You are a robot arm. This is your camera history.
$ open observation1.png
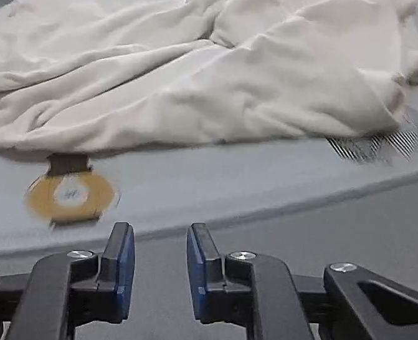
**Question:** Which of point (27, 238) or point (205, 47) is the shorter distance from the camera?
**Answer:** Point (27, 238).

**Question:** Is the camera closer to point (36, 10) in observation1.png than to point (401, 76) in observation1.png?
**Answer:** No.

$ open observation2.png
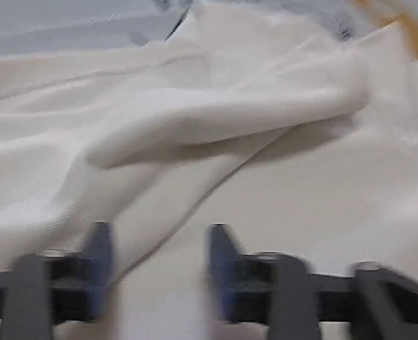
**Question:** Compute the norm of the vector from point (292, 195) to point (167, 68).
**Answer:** 11.2 centimeters.

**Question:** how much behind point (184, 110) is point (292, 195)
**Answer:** 3.2 centimeters.

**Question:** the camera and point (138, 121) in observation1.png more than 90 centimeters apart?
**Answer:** No.

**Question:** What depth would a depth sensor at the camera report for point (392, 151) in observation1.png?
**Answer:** 38.9 centimeters.

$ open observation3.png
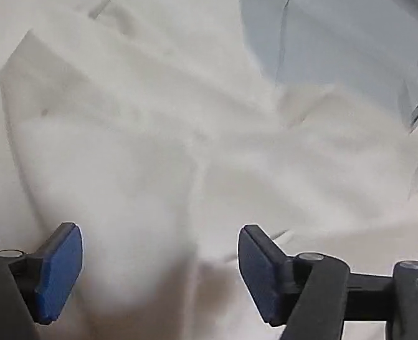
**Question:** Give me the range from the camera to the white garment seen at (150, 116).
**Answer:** 23.6 centimeters.

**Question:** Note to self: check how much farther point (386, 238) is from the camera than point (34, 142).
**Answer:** 14.1 centimeters.

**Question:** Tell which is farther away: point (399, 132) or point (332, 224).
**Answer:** Point (399, 132).

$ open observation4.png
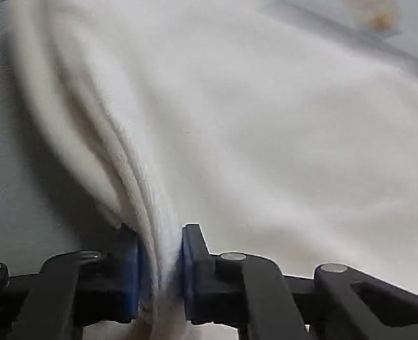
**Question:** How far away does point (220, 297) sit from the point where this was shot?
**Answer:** 10.5 centimeters.

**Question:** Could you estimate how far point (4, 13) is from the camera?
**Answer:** 20.9 centimeters.

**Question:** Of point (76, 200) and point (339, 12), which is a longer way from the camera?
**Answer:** Point (339, 12).

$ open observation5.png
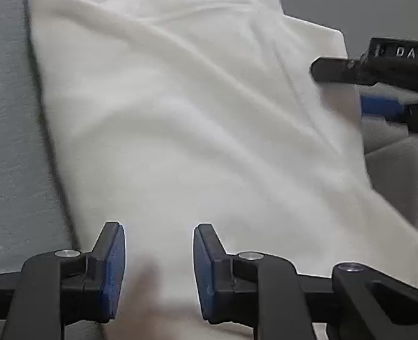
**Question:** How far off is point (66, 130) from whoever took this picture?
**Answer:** 25.7 centimeters.

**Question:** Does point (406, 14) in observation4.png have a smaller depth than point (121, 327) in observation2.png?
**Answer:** No.

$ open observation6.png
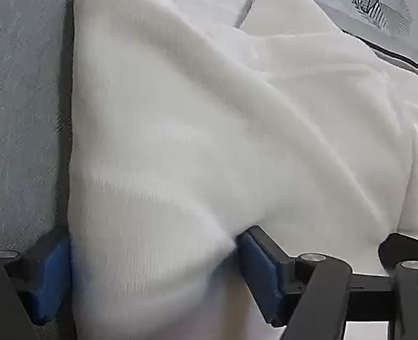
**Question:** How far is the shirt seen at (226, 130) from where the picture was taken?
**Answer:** 16.5 centimeters.

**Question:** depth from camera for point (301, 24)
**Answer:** 20.9 centimeters.

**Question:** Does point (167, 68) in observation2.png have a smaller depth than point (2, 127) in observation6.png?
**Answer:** No.

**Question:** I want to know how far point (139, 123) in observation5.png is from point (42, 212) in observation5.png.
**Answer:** 7.6 centimeters.

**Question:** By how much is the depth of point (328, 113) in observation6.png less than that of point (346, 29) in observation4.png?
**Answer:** 14.6 centimeters.

